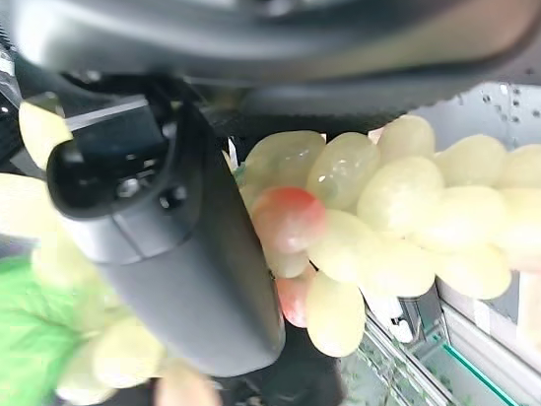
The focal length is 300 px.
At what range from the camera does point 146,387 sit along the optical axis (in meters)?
0.131

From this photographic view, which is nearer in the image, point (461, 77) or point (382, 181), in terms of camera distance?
point (461, 77)

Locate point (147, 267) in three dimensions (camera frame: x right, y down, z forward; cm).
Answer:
(-2.6, 1.3, 6.0)

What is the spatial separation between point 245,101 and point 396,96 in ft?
0.105

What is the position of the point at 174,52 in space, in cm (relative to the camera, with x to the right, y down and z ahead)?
(-1.7, -2.6, 5.3)

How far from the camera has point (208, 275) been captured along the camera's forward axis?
6.4 cm

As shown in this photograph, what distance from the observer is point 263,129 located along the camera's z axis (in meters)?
0.091

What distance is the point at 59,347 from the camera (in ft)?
0.354

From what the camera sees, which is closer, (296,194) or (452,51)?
(452,51)

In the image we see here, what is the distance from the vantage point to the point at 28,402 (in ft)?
0.344

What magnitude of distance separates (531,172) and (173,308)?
12.0cm

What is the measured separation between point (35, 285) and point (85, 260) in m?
0.027

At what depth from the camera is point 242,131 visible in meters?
0.090

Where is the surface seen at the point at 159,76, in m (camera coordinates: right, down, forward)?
(-0.021, -0.024, 0.057)

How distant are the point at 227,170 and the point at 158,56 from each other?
27 mm

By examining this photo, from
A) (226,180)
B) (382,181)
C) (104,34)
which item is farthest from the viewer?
(382,181)

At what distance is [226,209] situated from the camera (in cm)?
6.7

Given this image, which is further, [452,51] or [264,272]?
[264,272]

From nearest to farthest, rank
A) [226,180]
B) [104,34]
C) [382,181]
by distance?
[104,34], [226,180], [382,181]

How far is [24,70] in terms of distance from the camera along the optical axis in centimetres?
6.0

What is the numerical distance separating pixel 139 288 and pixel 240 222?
0.028m

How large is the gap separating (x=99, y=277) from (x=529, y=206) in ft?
0.482

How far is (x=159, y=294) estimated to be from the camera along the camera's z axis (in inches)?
2.56
